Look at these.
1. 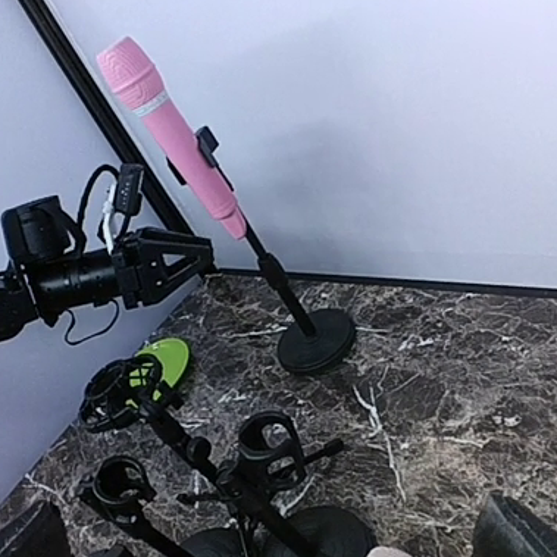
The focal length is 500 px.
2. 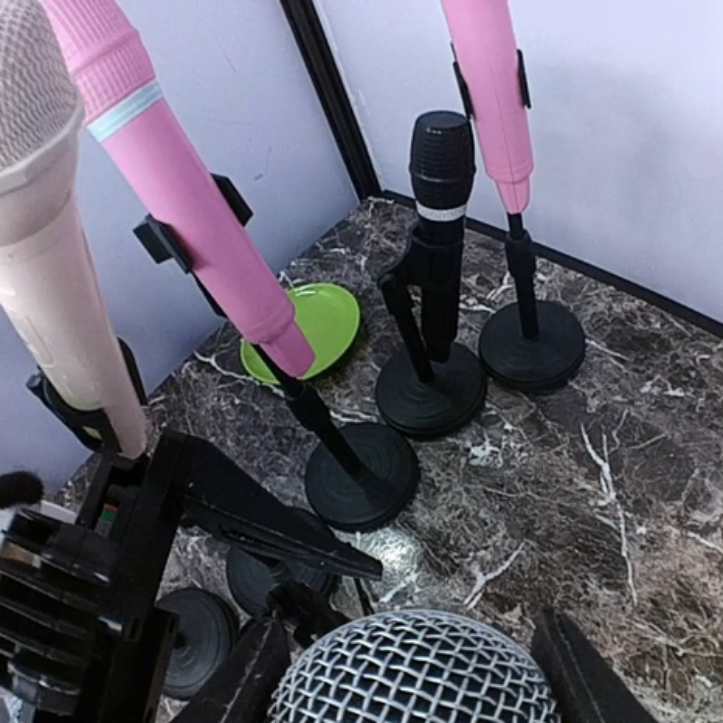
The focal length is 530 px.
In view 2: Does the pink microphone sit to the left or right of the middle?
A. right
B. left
A
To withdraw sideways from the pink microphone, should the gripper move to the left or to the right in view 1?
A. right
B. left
A
